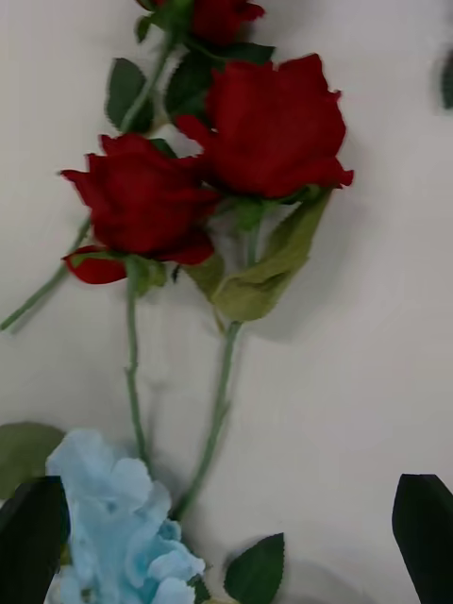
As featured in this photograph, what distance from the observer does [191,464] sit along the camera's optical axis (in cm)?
25.4

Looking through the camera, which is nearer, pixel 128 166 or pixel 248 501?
pixel 128 166

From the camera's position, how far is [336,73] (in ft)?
0.69

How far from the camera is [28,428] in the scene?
29.6 centimetres

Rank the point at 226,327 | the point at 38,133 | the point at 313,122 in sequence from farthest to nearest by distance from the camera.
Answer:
the point at 38,133 → the point at 226,327 → the point at 313,122

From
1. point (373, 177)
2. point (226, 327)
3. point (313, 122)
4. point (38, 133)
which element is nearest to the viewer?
point (313, 122)

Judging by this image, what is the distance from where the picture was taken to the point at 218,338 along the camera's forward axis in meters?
0.24

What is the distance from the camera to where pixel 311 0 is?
0.21 meters

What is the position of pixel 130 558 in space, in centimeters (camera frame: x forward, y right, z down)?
(20.9, -5.2, 14.5)

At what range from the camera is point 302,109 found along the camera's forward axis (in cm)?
16.5

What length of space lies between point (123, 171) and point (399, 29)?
169mm

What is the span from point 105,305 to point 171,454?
0.12 m

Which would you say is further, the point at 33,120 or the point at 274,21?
the point at 33,120

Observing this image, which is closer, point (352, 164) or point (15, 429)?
point (352, 164)

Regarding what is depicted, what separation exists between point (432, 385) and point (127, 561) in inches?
7.77

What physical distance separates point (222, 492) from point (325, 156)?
0.22 metres

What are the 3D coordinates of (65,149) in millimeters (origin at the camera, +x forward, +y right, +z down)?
(271, -115, -113)

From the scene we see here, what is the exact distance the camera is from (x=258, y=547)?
0.23 metres

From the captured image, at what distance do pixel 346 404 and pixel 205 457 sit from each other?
0.10 meters

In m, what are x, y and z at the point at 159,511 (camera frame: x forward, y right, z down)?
(0.237, -0.040, 0.135)

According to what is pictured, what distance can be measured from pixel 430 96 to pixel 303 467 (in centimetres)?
22.5

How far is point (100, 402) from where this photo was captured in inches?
10.79

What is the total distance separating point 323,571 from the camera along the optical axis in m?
0.23
